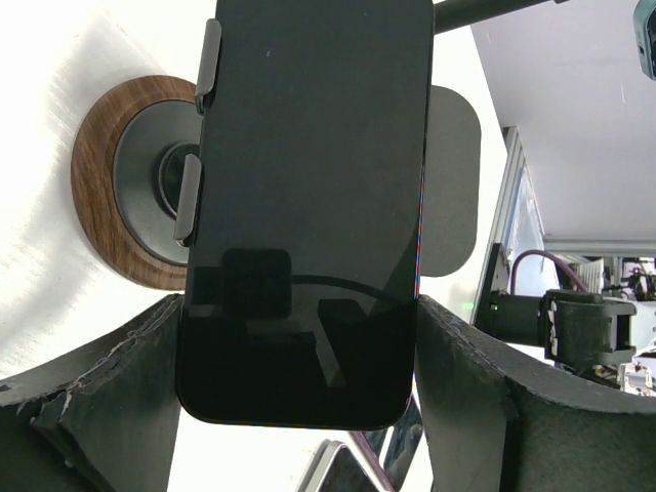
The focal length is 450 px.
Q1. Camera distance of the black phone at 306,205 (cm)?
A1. Approximately 13.0 centimeters.

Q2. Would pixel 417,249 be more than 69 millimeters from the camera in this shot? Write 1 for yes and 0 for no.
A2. 1

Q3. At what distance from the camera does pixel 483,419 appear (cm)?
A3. Close to 8.7 centimeters.

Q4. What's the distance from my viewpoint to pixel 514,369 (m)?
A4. 0.086 meters.

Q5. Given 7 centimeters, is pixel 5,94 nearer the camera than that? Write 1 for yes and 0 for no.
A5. 0

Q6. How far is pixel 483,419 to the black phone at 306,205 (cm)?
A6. My estimate is 7.2 centimeters.

